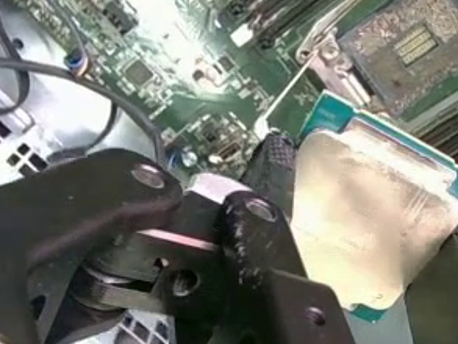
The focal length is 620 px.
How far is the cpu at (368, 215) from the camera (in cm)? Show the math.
Physical span ≈ 4.1 cm
Edge pixels: (293, 170), (434, 254)
Apparent span = √((434 − 293)² + (254 − 170)²) = 164 px
Depth = focal length × physical span ÷ apparent span = 620 × 4.1 ÷ 164 = 15.5 cm
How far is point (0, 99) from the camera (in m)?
0.344
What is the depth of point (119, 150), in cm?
10.6
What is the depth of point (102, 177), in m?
0.097
